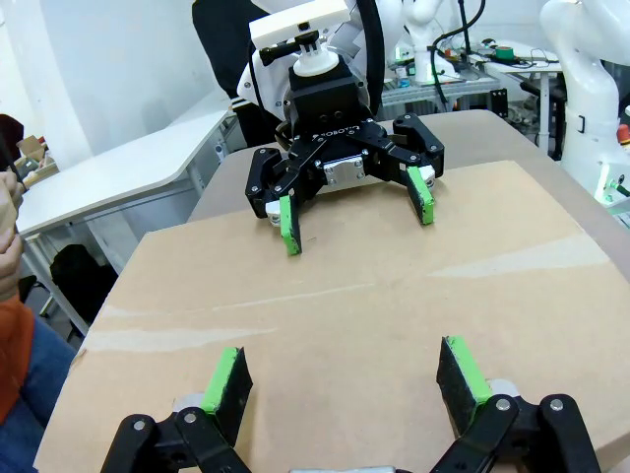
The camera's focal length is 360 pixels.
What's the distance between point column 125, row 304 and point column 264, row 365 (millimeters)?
131 millimeters
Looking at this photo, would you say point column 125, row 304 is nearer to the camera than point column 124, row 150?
yes
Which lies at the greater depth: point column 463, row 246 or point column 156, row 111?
point column 156, row 111
